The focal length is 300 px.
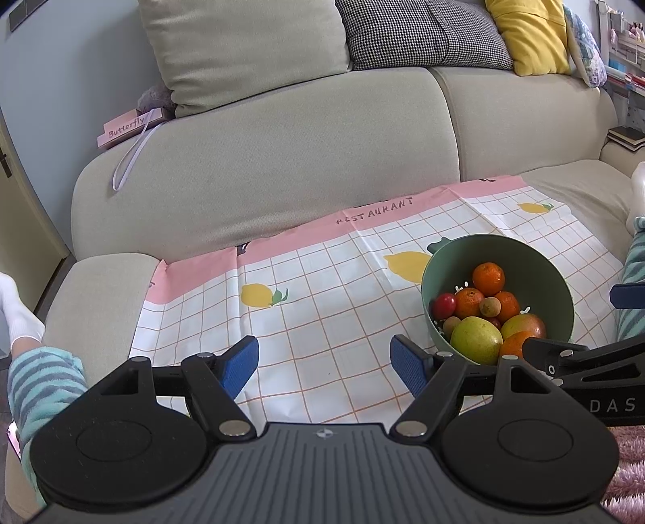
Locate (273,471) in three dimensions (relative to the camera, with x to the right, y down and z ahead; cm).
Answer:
(-1.0, 3.9, 4.8)

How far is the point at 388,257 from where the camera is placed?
47.4 centimetres

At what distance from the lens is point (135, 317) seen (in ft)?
1.54

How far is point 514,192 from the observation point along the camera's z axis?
566 millimetres

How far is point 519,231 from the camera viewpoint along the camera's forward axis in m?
0.47

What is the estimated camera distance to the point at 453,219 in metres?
0.52

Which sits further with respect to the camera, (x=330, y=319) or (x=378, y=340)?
(x=330, y=319)

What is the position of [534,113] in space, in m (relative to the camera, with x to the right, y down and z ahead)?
(0.606, -0.448, 0.623)

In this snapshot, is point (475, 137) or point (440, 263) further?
point (475, 137)

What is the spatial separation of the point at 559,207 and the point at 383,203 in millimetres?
390

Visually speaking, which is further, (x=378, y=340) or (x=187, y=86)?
(x=187, y=86)

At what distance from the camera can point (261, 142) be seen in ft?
1.86

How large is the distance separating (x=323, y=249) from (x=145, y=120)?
1.703ft

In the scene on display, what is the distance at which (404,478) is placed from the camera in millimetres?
46

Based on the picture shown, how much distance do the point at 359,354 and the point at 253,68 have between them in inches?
22.95

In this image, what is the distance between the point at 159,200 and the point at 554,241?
79.3 cm

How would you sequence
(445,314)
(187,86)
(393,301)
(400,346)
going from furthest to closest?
(187,86) → (393,301) → (445,314) → (400,346)

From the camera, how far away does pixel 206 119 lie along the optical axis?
0.55m

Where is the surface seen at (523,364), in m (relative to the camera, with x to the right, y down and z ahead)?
(0.066, 0.032, 0.080)

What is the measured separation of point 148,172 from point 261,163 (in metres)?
0.25

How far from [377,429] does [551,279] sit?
0.37m

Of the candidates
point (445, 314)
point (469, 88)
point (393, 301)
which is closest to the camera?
point (445, 314)

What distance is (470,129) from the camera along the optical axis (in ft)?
2.03
